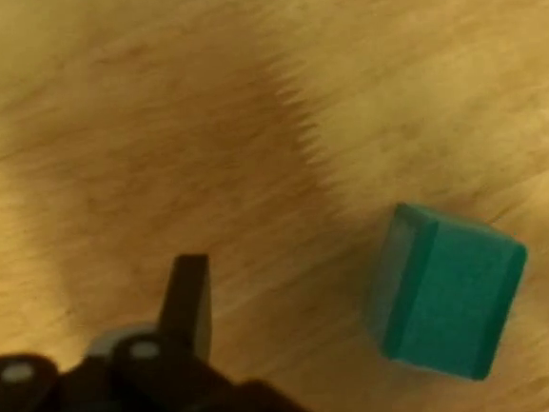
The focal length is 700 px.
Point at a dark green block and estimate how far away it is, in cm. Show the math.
Pixel: (449, 268)
Opposite edges: (422, 365), (464, 221)
Apparent size = √((464 - 422)² + (365 - 221)²) = 150 px
Actual size ≈ 3.4 cm
Depth = focal length · actual size / apparent size = 700 · 3.4 / 150 = 15.9 cm
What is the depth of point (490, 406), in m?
0.189
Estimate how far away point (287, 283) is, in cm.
18.4
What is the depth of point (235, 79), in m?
0.178
